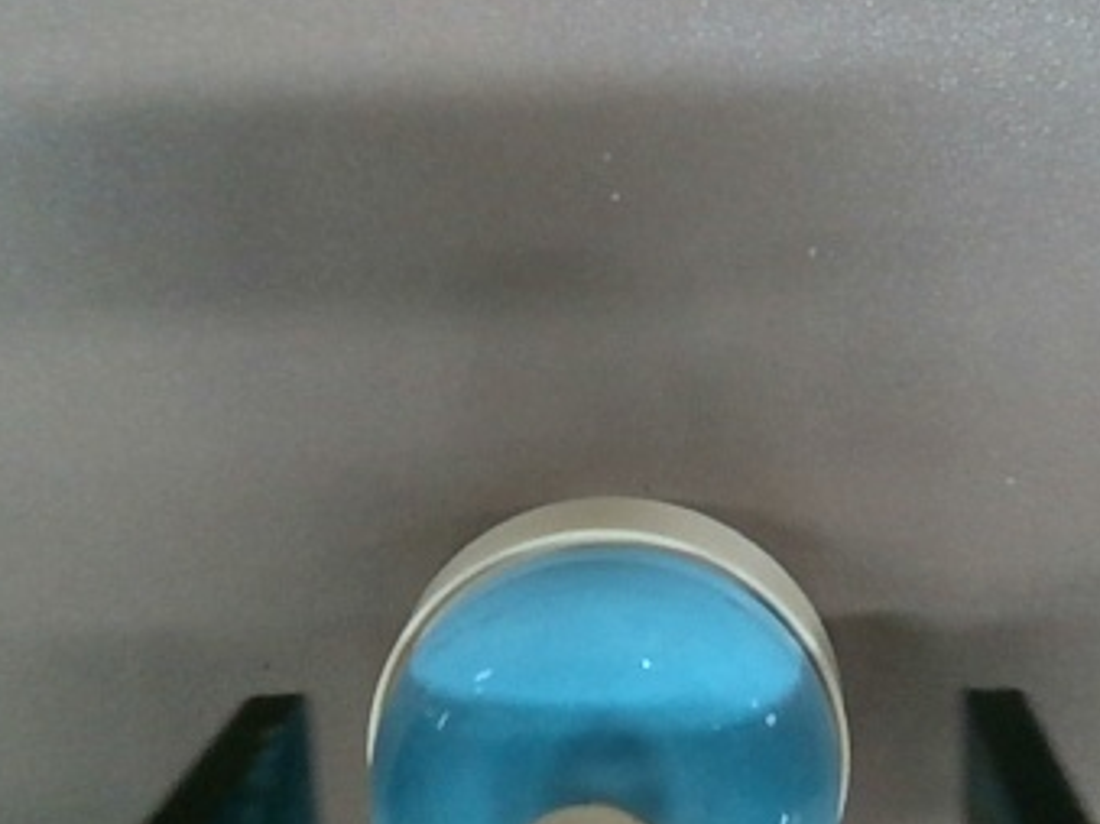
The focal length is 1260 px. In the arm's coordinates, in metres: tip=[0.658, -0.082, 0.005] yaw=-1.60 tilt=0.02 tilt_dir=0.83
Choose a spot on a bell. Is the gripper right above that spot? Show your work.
Bell: at (608, 763)
Where the gripper would land: (634, 728)
Error right in the image: about -0.001 m
Error up in the image: about 0.008 m (measured in the arm's xy plane; from this camera angle, the point appears below the landing spot)
Image right, in the arm's axes = (cos(yaw), sin(yaw)) = (cos(-1.60), sin(-1.60)) = (-0.029, -1.000)
Image up, in the arm's axes = (-sin(yaw), cos(yaw)) = (1.000, -0.029)
Move = error right * image right + error up * image up = -0.001 * (-0.029, -1.000) + 0.008 * (1.000, -0.029) = (0.008, 0.001) m
New position = tip + move = (0.658, -0.082) + (0.008, 0.001) = (0.666, -0.081) m
Length of the move = sqrt(0.008^2 + 0.001^2) = 0.008 m
Lined up (within 0.02 m)? 0.008 < 0.02, so yes
